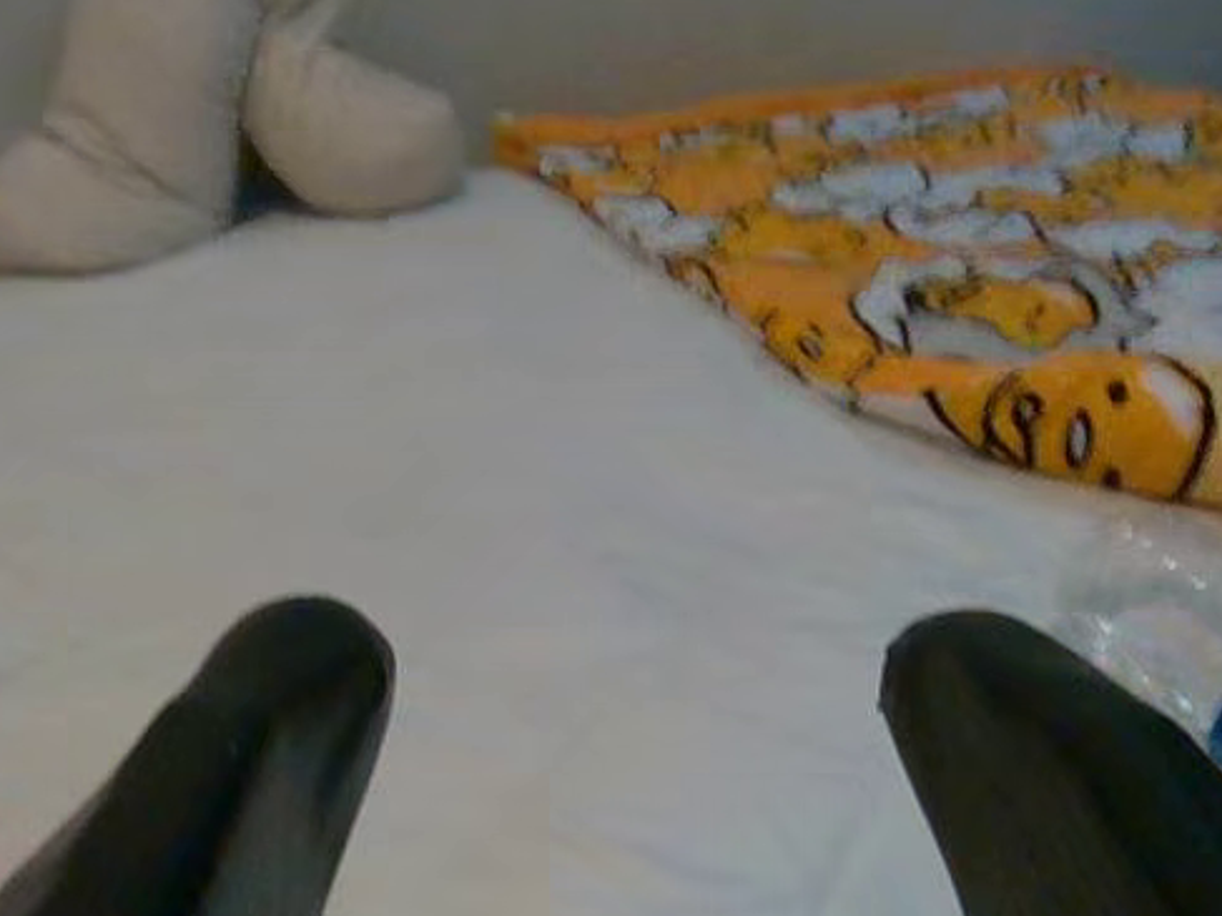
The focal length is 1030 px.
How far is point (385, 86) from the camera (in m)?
0.968
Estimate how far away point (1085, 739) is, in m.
0.077
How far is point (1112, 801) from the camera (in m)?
0.071
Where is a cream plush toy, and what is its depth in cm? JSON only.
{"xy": [179, 56], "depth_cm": 90.0}
